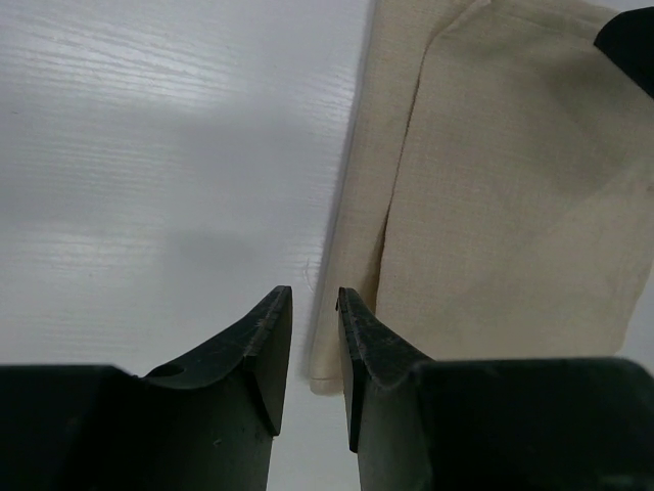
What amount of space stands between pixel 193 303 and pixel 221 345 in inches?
5.69

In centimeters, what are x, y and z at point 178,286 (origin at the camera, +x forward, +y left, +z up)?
(22.0, 8.4, -2.0)

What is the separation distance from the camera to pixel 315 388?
263mm

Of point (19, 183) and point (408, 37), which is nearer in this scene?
point (19, 183)

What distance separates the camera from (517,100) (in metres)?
0.229

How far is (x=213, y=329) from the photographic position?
0.233m

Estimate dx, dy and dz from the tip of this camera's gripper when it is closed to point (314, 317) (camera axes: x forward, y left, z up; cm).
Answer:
(9.8, 0.4, -2.5)

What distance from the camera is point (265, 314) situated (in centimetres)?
11.3

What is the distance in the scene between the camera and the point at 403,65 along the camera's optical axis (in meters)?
0.212

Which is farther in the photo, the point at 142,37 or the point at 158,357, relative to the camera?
the point at 158,357

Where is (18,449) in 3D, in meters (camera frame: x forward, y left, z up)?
(0.030, 0.024, -0.015)

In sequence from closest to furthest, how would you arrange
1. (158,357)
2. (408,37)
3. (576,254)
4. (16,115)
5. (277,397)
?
(277,397), (16,115), (408,37), (158,357), (576,254)

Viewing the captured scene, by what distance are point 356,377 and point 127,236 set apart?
17.0 cm

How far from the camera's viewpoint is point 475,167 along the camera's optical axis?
236mm

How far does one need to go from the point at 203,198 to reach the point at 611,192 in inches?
10.40

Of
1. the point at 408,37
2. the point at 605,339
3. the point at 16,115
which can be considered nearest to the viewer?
the point at 16,115

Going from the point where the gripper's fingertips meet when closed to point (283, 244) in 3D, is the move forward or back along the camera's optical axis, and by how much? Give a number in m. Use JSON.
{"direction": "forward", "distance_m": 0.078}

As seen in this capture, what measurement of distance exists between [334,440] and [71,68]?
0.875 feet

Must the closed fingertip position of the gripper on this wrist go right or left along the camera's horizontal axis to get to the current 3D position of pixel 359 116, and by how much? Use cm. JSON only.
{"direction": "right", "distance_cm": 2.2}

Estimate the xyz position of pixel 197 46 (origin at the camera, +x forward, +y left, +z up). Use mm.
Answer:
(187, 62, 96)

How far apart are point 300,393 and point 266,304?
15.8 cm

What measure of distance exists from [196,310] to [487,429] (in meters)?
0.215

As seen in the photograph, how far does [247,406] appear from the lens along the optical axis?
80 mm

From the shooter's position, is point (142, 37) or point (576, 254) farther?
point (576, 254)

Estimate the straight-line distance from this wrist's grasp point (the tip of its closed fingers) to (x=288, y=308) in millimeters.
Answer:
11

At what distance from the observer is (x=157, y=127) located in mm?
193

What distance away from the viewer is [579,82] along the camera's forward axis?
0.233m
